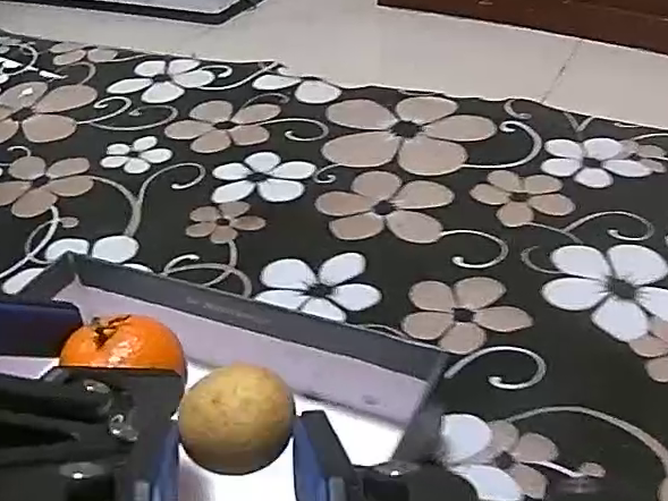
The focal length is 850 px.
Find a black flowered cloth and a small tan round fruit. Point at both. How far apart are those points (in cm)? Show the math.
Black flowered cloth: at (602, 306), depth ≈ 35.5 cm
Small tan round fruit: at (237, 414), depth ≈ 13.3 cm
Gap across the image ≈ 16.8 cm
Depth gap = 35.5 - 13.3 = 22.2 cm
Total distance = sqrt(gap across the image^2 + depth gap^2) = sqrt(16.8^2 + 22.2^2) = 27.8 cm
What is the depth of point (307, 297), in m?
0.393
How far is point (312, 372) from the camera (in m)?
0.321
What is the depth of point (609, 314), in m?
0.350
